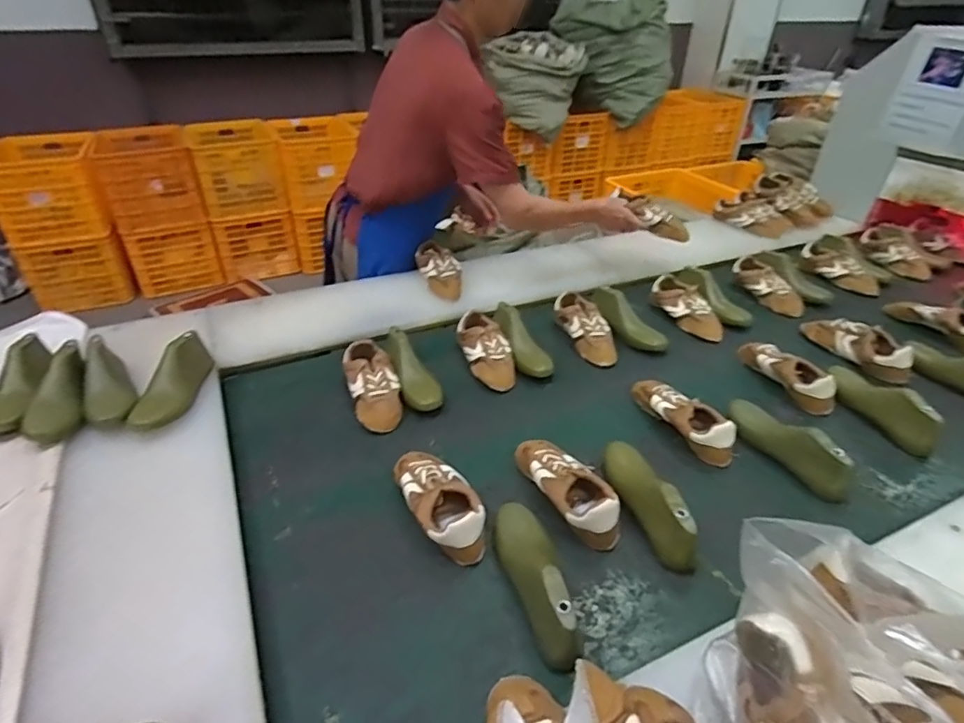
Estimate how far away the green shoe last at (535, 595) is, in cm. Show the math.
Edge pixels: (503, 504), (573, 665)
True size parallel to the image plane ≈ 22.9 cm
Size in the image = sqrt((573 - 503)^2 + (665 - 504)^2) = 176 px
Focal length ≈ 550 px
Depth = focal length * true size / size in the image = 550 * 22.9 / 176 = 71.6 cm
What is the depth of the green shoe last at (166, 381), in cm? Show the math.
Edge pixels: (195, 331), (140, 429)
True size parallel to the image plane ≈ 19.9 cm
Size in the image = sqrt((195 - 140)^2 + (429 - 331)^2) = 112 px
Depth = focal length * true size / size in the image = 550 * 19.9 / 112 = 97.7 cm
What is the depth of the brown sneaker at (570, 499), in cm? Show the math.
Edge pixels: (522, 442), (615, 547)
True size parallel to the image plane ≈ 22.0 cm
Size in the image = sqrt((615 - 522)^2 + (547 - 442)^2) = 140 px
Depth = focal length * true size / size in the image = 550 * 22.0 / 140 = 86.4 cm
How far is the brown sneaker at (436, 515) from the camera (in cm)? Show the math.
Edge pixels: (408, 452), (481, 560)
True size parallel to the image plane ≈ 19.8 cm
Size in the image = sqrt((481 - 408)^2 + (560 - 452)^2) = 130 px
Depth = focal length * true size / size in the image = 550 * 19.8 / 130 = 83.8 cm
